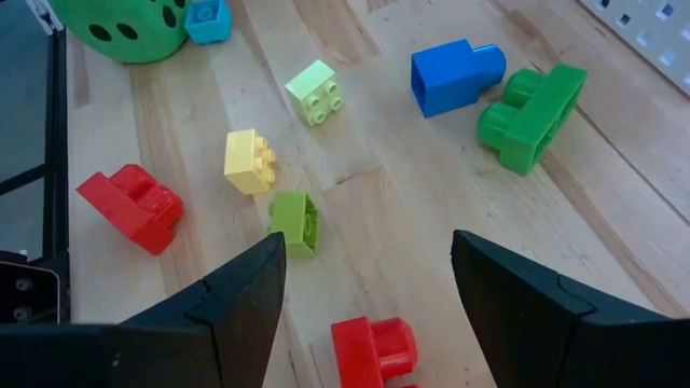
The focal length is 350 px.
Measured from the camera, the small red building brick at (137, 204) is 22 cm away.
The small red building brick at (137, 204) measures 4 cm across.
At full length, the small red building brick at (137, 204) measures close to 7 cm.
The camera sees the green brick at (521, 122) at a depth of 20 cm.
